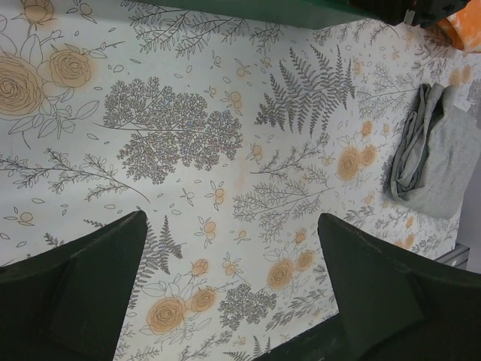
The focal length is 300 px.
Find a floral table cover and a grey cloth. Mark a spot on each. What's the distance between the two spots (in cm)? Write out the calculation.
Floral table cover: pixel (234, 128), depth ≈ 29.4 cm
Grey cloth: pixel (437, 157), depth ≈ 44.8 cm
Offset across the image ≈ 31.1 cm
Depth offset = 44.8 − 29.4 = 15.4 cm
Straight-line distance = √(offset across the image² + depth offset²) = √(31.1² + 15.4²) = 34.7 cm
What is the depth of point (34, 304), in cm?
6.8
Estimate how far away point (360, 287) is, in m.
0.101
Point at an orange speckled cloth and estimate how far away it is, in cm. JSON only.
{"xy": [461, 26], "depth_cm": 37.4}
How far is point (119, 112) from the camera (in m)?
0.237
